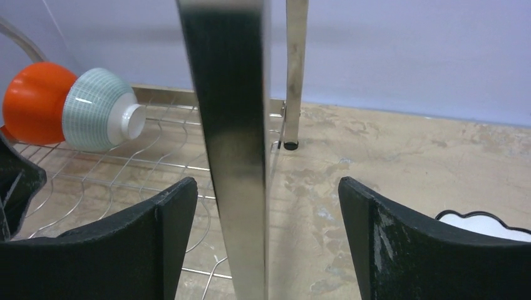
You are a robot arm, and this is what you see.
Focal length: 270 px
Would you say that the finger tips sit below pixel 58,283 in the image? no
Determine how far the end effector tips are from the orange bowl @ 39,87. 33.9cm
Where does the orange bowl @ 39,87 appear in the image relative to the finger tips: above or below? above
